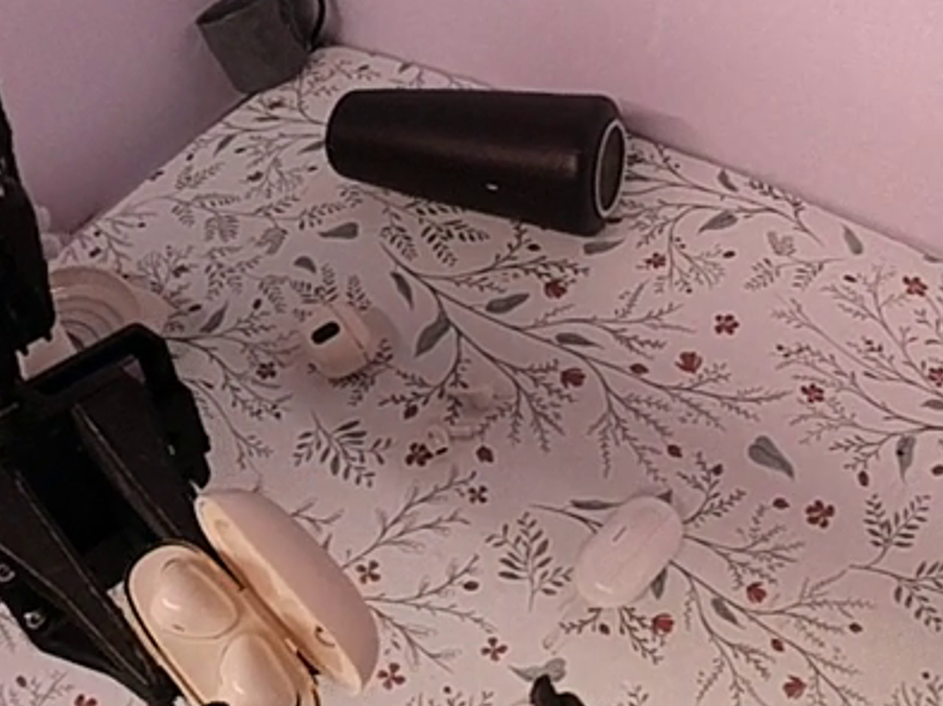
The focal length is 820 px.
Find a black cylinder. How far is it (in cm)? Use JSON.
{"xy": [484, 154], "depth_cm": 53.8}
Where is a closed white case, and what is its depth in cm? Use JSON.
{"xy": [633, 549], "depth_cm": 38.7}
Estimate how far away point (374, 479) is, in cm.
47.4
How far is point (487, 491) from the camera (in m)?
0.45
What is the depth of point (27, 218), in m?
0.17
